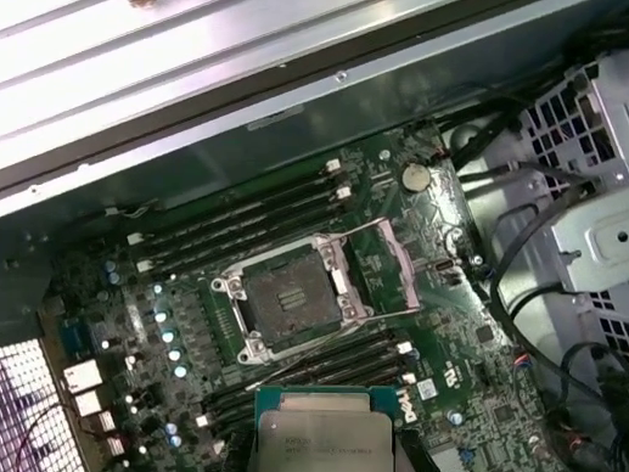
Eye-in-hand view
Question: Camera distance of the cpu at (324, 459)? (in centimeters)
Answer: I'd say 14.8 cm.

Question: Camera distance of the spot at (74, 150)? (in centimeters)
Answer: I'd say 19.9 cm.

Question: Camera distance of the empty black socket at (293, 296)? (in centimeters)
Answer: I'd say 34.5 cm.

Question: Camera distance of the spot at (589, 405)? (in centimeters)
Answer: I'd say 33.9 cm.

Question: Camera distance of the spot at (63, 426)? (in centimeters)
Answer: I'd say 29.3 cm.

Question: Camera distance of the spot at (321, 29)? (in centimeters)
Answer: I'd say 38.2 cm.

